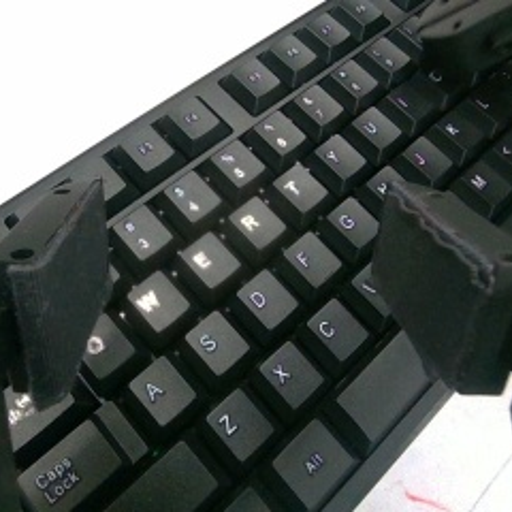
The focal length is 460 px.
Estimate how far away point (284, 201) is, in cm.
14.3
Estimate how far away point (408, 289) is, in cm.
9.4
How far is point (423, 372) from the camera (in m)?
0.128
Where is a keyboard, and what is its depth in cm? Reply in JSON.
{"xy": [252, 400], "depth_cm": 12.1}
